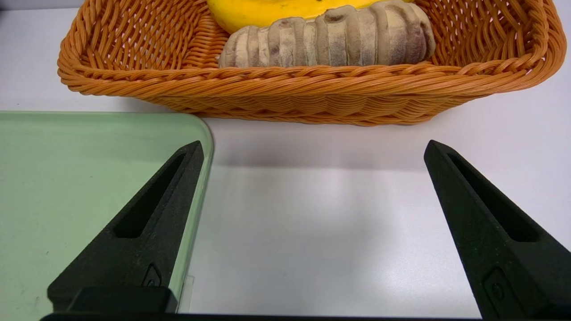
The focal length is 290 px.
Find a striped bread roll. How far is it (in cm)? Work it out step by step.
Position in the image: (330, 38)
Endpoints: (228, 39), (432, 30)
Apparent size = √((432 - 228)² + (39 - 30)²) = 204 px
True size ≈ 13.2 cm
Depth = focal length × true size / apparent size = 290 × 13.2 / 204 = 18.8 cm
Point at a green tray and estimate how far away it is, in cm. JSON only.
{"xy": [67, 178], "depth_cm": 24.9}
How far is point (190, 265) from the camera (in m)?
0.208
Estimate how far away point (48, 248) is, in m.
0.222
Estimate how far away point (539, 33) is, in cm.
14.9
